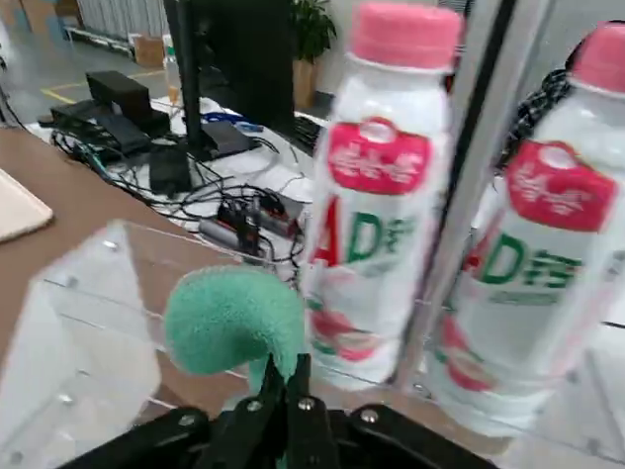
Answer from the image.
Q: Tell me which of the point at (62, 349) and the point at (589, 447) is more distant from the lens.
A: Between the point at (62, 349) and the point at (589, 447), the object deeper in the scene is the point at (62, 349).
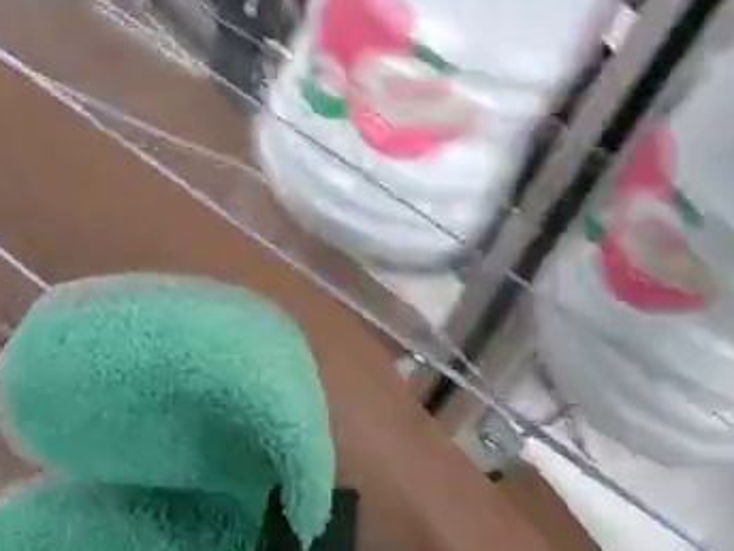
Q: Tell me which of the point at (84, 485) and the point at (82, 133) is more distant from the lens.
A: Between the point at (84, 485) and the point at (82, 133), the object deeper in the scene is the point at (82, 133).
